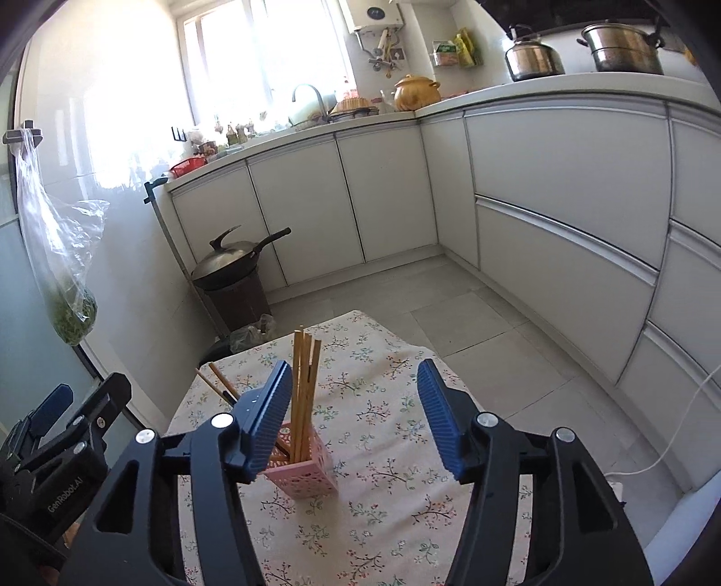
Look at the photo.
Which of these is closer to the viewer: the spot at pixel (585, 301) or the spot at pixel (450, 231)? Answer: the spot at pixel (585, 301)
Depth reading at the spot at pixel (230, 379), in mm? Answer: ~564 mm
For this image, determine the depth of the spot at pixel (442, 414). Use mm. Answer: ~83 mm
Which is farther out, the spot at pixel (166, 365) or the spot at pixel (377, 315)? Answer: the spot at pixel (377, 315)
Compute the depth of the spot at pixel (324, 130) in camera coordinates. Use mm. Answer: ~1045 mm
